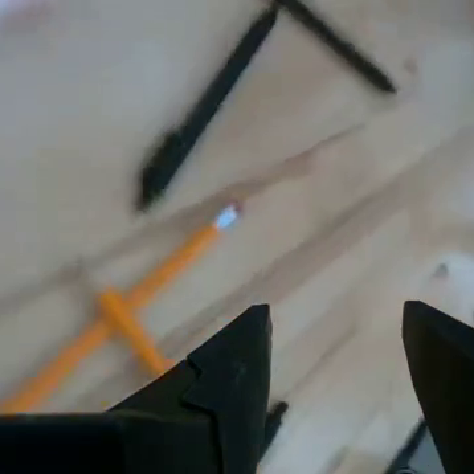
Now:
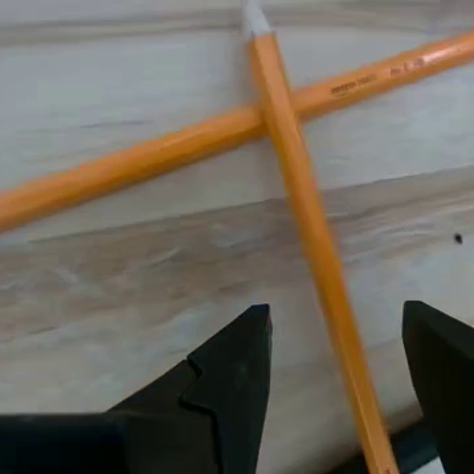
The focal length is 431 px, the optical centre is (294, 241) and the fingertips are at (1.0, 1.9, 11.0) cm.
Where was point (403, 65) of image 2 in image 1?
[177, 259]
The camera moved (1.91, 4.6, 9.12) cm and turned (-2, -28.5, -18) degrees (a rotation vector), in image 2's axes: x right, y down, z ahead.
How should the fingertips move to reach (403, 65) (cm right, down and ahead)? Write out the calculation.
Same point in image 1: (177, 259)
Lens distortion: small
With the camera's turn undone = (177, 259) rotated by (2, 28.5, 18) degrees = (395, 241)
Shift in y = 241 - 65 = 176 px
Pixels from centre = 241 - 241 = 0 px
Depth = (focal length · move down - pixels from centre · move ahead) / shift = (431 · 4.6 - 0 · 9.12) / 176 = (1982.6 - 0) / 176 = 1982.6 / 176 = 11.3 cm
Right of the camera = (x - centre x) · depth / focal length = (403 - 294) · 11.3 / 431 = 2.9 cm
Down from the camera = (y - centre y) · depth / focal length = (65 - 241) · 11.3 / 431 = -4.6 cm
Offset = (right, down, depth) - fingertips = (2.9, -4.6, 11.3) - (1.0, 1.9, 11.0) = (1.9, -6.5, 0.3) cm
Between the fingers? no
